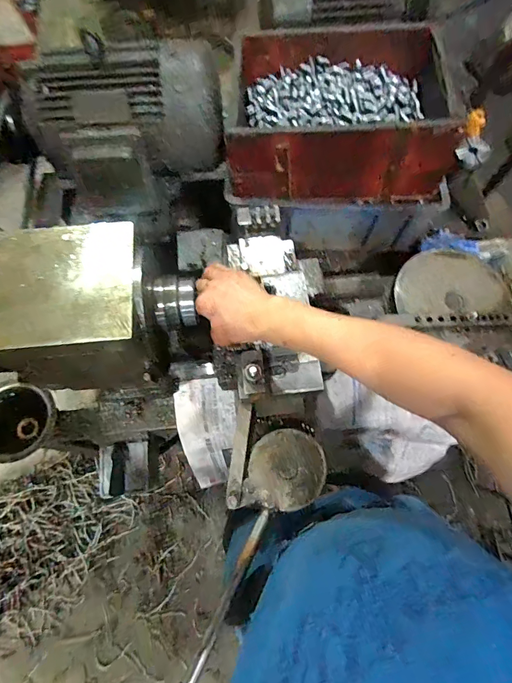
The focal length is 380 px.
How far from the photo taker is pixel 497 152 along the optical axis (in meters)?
1.95

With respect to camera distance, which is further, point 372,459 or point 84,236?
point 372,459

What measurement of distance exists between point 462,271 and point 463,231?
252 millimetres

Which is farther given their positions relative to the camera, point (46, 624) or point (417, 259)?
point (46, 624)

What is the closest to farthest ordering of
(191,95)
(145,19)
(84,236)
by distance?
(84,236) → (191,95) → (145,19)

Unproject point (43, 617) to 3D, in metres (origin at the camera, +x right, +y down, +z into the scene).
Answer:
(-0.663, 0.864, 1.196)

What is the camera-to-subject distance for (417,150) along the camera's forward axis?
1.955 feet

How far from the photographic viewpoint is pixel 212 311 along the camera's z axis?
43.6cm

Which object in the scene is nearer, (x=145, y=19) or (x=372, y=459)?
(x=372, y=459)

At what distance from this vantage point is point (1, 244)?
461 millimetres

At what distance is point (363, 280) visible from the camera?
64.4cm

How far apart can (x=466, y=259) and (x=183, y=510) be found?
1.13 metres

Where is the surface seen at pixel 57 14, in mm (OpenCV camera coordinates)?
(-554, -912, 1067)

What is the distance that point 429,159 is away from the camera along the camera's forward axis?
1.994ft

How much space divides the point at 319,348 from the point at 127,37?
1.20 meters

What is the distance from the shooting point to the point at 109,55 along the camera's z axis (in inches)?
22.43

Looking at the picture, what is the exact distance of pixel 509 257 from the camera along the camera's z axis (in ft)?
2.51

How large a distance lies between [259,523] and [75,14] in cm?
138.4

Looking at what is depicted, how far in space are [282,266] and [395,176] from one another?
0.25m

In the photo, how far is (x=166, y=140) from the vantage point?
608 millimetres

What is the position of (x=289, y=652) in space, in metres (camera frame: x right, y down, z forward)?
(0.024, 0.226, 0.279)

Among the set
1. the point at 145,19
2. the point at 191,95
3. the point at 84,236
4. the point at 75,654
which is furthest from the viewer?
the point at 75,654

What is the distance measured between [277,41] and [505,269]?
0.61 metres
